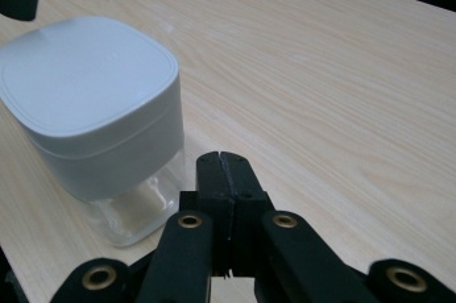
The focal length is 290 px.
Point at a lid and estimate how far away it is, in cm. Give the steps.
Position in the image: (79, 73)
Edges: (16, 116), (159, 44)
Apparent span = √((159 − 16)² + (116 − 44)²) = 160 px
Actual span ≈ 7.2 cm
Distance = focal length × actual span ÷ apparent span = 290 × 7.2 ÷ 160 = 13.1 cm
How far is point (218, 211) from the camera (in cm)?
7.9
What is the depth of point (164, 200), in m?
0.217
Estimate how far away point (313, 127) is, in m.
0.264
